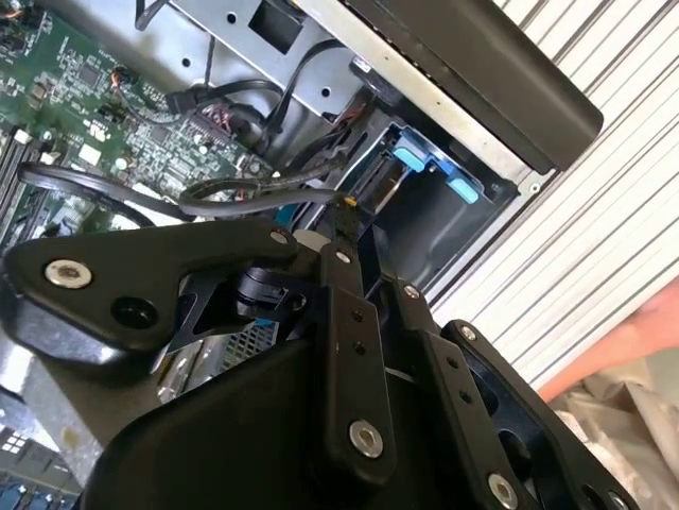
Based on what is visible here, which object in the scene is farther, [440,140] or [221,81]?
[221,81]

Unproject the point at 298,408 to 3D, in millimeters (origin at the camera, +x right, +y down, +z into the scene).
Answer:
(-7, 27, 73)

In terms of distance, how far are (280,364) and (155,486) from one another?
0.103 feet

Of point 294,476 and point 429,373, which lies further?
point 429,373

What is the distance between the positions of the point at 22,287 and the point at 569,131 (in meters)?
0.197

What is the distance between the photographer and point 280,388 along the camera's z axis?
75 millimetres

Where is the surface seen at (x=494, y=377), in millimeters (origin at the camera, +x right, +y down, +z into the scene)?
(39, 31, 104)

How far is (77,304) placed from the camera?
0.063 m

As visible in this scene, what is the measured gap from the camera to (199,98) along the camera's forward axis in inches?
11.34

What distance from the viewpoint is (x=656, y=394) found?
710 mm

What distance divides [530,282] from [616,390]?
499 millimetres

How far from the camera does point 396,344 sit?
0.106 meters

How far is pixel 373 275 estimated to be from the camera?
5.14 inches

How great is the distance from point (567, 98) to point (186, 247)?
0.559ft

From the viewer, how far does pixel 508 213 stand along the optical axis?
0.199m

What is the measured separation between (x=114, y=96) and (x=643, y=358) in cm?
87.8

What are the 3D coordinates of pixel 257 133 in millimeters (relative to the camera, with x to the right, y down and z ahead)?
(-63, -93, 325)

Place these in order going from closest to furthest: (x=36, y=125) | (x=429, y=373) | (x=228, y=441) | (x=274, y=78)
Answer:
(x=228, y=441) → (x=429, y=373) → (x=274, y=78) → (x=36, y=125)

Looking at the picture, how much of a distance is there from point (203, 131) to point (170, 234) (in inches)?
9.88

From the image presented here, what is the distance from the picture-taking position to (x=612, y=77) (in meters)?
0.330

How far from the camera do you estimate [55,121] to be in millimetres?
308

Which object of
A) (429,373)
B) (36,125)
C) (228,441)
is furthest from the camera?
(36,125)
